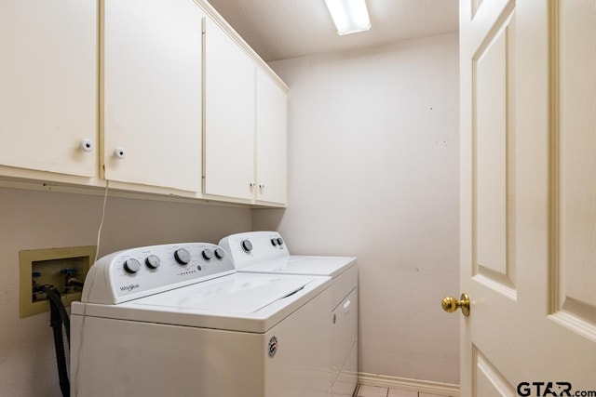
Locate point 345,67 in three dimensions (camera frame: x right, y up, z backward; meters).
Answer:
(0.34, 0.96, -2.44)

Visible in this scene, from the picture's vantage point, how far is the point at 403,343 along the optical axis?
2258mm

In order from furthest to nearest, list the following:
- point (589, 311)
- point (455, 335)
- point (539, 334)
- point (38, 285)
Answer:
point (455, 335), point (38, 285), point (539, 334), point (589, 311)

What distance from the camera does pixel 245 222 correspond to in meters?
2.54

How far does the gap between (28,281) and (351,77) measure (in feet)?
7.13

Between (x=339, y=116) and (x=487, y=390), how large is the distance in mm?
1932

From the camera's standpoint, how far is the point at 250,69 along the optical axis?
6.19ft

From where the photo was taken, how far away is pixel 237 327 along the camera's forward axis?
35.1 inches

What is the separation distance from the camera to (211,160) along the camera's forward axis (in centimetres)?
149

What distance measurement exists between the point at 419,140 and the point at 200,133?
151 cm

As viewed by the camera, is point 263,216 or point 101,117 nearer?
point 101,117

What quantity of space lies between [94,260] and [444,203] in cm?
200

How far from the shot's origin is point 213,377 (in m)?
0.90

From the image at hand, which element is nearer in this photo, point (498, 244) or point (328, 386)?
point (498, 244)

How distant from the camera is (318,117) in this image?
2496 mm

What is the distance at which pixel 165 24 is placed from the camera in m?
1.22

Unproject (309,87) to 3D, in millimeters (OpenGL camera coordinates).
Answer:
(88, 839, -2518)

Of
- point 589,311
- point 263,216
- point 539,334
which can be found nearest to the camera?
point 589,311

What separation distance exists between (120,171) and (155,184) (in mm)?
151

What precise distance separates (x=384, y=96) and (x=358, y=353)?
6.00 feet

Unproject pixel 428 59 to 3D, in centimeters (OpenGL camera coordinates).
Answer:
(89, 94, -226)

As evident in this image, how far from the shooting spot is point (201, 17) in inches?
56.8

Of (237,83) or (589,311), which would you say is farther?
(237,83)
